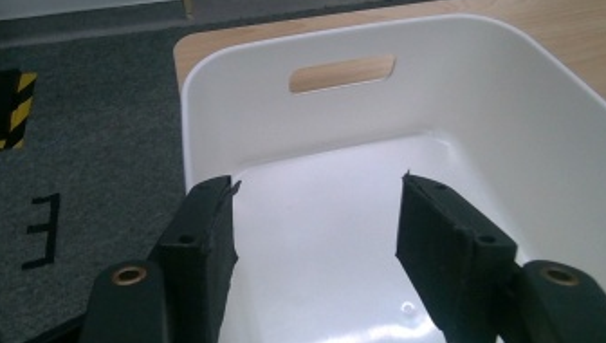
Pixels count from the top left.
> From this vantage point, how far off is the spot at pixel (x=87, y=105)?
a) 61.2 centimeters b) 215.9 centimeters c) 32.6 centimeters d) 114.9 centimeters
d) 114.9 centimeters
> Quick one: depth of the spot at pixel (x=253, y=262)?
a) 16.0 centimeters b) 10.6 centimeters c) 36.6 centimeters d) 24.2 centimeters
d) 24.2 centimeters
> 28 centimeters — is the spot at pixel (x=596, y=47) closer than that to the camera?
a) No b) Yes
a) No
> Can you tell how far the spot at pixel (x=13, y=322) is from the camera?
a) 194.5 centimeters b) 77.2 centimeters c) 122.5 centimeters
b) 77.2 centimeters
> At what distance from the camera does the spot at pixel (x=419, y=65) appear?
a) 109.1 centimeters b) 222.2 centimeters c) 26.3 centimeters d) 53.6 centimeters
c) 26.3 centimeters
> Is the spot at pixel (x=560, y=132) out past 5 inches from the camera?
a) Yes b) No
a) Yes
